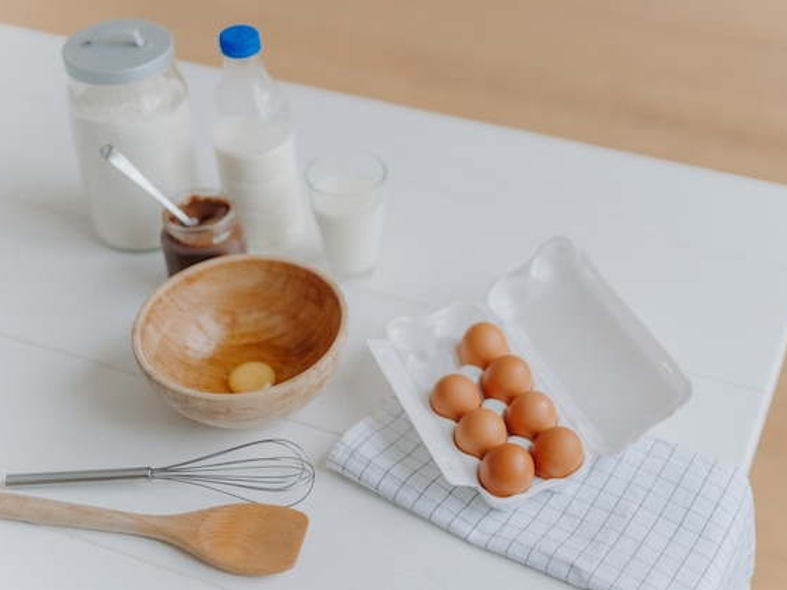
Query: Measure how far the glass of milk near 349,207 and the wooden bowl near 240,334 are from each other. (in m)
Result: About 0.16 m
Query: Tell me if the white egg carton is nearer to the camera than 3.4 m.
Result: Yep
Query: Tell me the distance between the camera and the metal whisk. (in m)
Result: About 1.46 m
